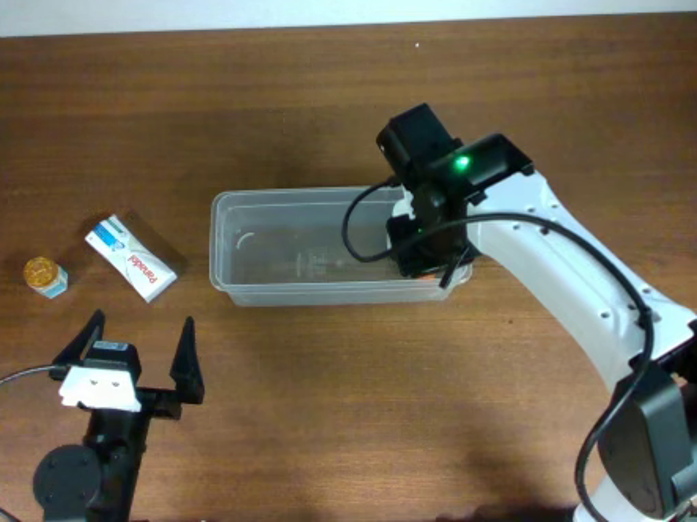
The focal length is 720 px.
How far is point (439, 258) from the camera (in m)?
0.74
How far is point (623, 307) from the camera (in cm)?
47.4
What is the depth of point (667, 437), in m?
0.44
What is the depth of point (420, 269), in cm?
74.1
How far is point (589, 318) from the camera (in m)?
0.48
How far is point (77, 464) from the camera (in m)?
0.60
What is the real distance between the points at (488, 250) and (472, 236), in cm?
1.8
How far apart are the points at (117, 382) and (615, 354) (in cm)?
46.4
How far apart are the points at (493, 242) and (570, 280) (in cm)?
7.9
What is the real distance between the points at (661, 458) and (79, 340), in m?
0.54
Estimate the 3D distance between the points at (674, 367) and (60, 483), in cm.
48.0
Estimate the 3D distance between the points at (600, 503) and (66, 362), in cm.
51.2
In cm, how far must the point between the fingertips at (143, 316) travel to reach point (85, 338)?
6.2
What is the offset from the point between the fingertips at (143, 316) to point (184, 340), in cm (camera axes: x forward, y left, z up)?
-3.4, -5.0, -2.0
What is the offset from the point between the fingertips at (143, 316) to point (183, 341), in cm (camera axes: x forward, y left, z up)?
-3.5, -4.9, -2.2
